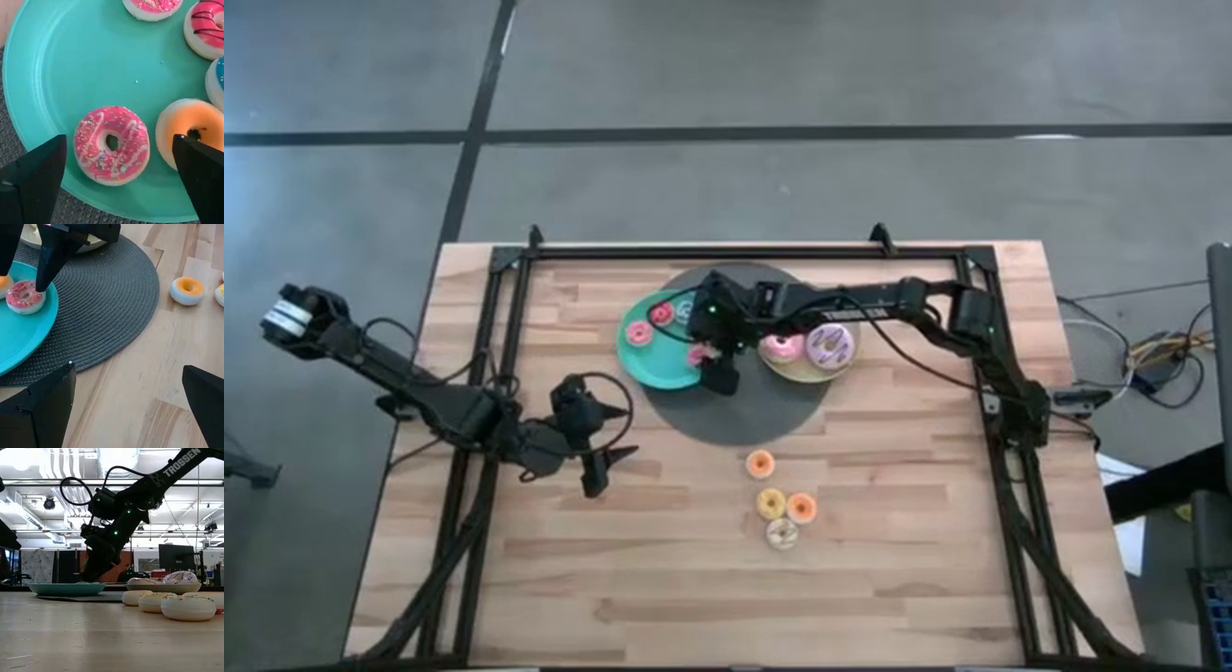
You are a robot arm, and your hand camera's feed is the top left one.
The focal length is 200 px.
<question>Required end-effector translation to the teal plate at (x=51, y=74)?
1) right by 0.051 metres, up by 0.028 metres, forward by 0.056 metres
2) left by 0.051 metres, down by 0.028 metres, forward by 0.056 metres
3) left by 0.051 metres, up by 0.028 metres, forward by 0.056 metres
4) right by 0.051 metres, down by 0.028 metres, forward by 0.056 metres</question>
<answer>3</answer>
<question>Along the tool's pointing axis, how far past the tip is the tiny pink sprinkled donut at (x=112, y=144)?
1) 0.049 metres
2) 0.013 metres
3) 0.096 metres
4) 0.025 metres</question>
<answer>2</answer>
<question>How far do I need to slide sideways to line up with the tiny pink sprinkled donut at (x=112, y=144)? Measure in meters.</question>
<answer>left by 0.006 metres</answer>
